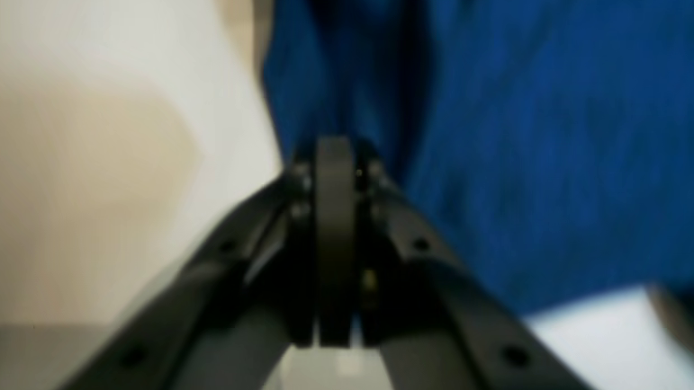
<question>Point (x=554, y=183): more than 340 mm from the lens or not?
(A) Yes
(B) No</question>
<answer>B</answer>
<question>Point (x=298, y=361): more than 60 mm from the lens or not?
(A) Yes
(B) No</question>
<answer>A</answer>
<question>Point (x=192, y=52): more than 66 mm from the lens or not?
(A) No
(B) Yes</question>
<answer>B</answer>
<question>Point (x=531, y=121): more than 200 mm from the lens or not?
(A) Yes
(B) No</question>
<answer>B</answer>
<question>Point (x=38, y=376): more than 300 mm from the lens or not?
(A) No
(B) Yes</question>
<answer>A</answer>
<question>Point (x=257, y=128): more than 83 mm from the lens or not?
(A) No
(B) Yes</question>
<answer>B</answer>
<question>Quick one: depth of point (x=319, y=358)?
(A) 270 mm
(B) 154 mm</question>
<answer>B</answer>
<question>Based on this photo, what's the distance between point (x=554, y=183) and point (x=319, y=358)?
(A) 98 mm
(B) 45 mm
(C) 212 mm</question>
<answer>A</answer>
